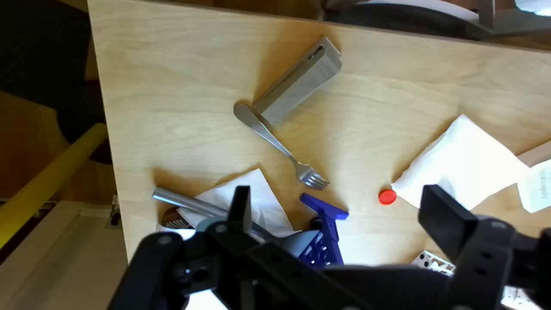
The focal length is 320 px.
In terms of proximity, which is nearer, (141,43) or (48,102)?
(141,43)

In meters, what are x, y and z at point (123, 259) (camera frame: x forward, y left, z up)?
(1.222, 0.597, -0.395)

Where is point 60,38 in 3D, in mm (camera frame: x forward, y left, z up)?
(1151, 792, 432)

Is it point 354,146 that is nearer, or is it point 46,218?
point 354,146

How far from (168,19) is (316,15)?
204mm

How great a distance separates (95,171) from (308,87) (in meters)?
1.358

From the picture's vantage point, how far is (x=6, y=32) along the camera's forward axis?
112.4 cm

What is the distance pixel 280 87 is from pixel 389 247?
0.405 metres

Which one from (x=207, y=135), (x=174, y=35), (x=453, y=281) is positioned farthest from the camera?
(x=207, y=135)

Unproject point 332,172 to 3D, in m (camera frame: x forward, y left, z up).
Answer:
(0.539, -0.094, -0.025)

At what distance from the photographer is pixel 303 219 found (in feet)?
1.924

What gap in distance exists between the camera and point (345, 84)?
0.466 m

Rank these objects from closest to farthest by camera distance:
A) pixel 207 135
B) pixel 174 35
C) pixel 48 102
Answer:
pixel 174 35, pixel 207 135, pixel 48 102

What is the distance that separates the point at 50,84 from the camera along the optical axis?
123.1cm

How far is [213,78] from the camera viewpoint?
0.453 m

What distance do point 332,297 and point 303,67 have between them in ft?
1.218

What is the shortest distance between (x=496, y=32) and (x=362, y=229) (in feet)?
1.252

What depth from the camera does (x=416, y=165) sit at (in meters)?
0.531

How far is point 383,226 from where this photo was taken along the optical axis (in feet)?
1.978

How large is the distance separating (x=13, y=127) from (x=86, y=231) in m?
0.529

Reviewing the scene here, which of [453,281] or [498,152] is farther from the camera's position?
[498,152]

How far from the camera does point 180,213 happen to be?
540 millimetres

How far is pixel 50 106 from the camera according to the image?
127.4cm
